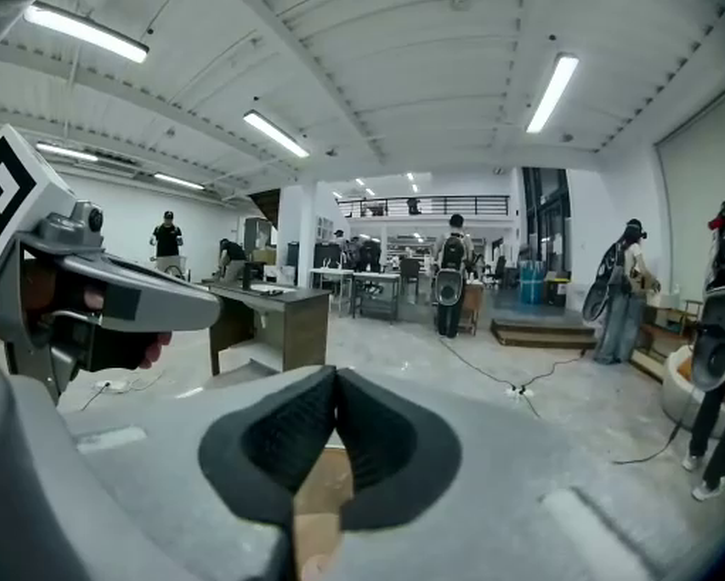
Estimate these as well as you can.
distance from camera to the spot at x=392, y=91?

Looks like 5.8 feet.

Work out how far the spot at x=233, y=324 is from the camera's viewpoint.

Estimated at 5.1 feet.

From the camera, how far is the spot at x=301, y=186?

The spot at x=301, y=186 sits about 14.9 feet away.

